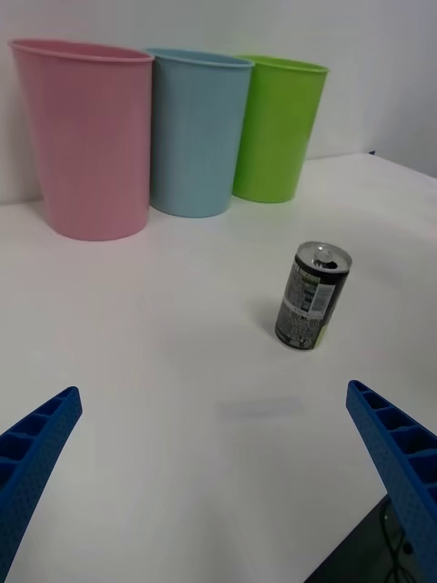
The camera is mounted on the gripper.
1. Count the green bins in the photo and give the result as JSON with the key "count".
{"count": 1}
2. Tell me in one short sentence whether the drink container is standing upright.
Yes, the drink container is standing upright.
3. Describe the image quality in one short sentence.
The image is somewhat soft and grainy, with muted lighting.
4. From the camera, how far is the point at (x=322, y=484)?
~10.4 inches
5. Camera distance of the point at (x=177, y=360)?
~13.8 inches
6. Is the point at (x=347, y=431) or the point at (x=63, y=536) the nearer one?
the point at (x=63, y=536)
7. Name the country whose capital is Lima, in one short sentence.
Lima is the capital of Peru.
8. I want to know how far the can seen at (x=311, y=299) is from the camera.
~13.2 inches
